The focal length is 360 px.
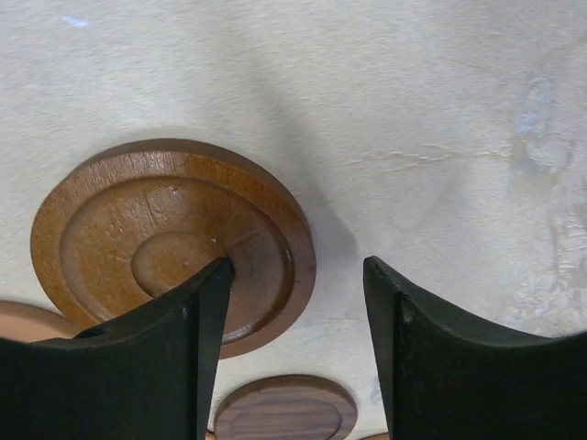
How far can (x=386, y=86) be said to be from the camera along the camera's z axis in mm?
120

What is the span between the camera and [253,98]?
0.119 meters

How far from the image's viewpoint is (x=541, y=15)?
11.2 centimetres

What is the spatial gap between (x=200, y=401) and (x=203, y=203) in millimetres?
66

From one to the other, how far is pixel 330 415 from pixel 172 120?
19.5cm

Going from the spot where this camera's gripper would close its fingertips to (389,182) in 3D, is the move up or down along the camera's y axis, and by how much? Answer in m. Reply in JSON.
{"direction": "up", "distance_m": 0.032}

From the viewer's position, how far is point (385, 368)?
4.39 inches

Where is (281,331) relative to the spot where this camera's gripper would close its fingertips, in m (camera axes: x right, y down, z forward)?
(-0.008, 0.034, 0.020)

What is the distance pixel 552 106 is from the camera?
0.425 feet

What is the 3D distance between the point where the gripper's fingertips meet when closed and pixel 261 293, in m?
0.022

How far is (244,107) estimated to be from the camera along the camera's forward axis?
4.73 inches

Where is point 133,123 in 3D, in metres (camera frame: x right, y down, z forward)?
(-0.056, -0.034, 0.120)

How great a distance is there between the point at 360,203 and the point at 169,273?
0.272 feet

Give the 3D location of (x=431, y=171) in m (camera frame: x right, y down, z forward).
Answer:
(0.051, -0.021, 0.140)

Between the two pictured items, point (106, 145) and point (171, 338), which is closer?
point (171, 338)

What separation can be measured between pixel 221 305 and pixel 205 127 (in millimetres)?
62

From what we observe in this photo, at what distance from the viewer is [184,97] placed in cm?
11.7

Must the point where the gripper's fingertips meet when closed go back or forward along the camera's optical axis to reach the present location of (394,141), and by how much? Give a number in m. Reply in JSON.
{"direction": "back", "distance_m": 0.018}

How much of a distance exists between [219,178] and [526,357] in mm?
105

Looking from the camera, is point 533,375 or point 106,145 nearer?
point 533,375

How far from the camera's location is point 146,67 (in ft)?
0.363

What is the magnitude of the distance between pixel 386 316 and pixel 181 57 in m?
0.101

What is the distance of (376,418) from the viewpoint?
242mm

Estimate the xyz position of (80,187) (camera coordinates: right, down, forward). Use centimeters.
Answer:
(-7.6, -1.3, 12.4)

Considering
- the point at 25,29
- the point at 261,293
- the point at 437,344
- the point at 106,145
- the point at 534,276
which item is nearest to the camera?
the point at 437,344

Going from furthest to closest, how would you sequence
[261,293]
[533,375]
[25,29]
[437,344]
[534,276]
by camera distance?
[534,276] → [261,293] → [25,29] → [437,344] → [533,375]
